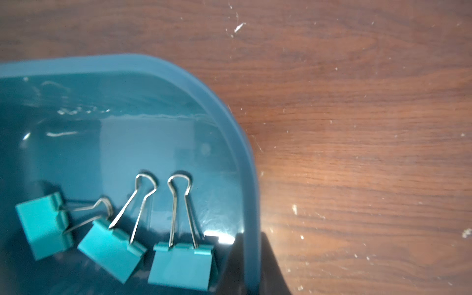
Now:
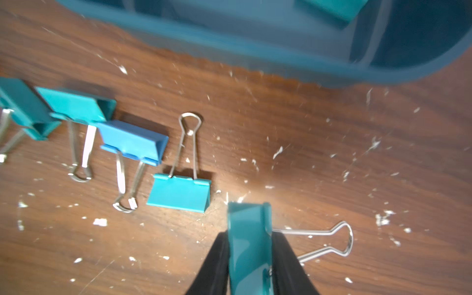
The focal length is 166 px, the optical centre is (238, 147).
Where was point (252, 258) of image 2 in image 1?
moved
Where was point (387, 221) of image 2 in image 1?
out of view
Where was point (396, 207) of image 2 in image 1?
out of view
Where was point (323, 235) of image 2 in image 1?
out of view
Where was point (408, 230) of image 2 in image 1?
out of view
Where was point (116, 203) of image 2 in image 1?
out of view
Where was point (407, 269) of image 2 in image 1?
out of view
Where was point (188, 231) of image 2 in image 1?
out of view
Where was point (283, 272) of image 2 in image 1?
on the gripper
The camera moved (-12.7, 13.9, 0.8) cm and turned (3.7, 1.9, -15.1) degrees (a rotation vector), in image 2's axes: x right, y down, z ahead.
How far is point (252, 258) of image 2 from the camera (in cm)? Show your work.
Match in image 1: it moved, so can't triangulate
Depth by eye ≈ 7.6 cm
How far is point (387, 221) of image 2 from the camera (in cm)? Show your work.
Match in image 1: out of view, so can't triangulate
Depth by eye ≈ 16.3 cm
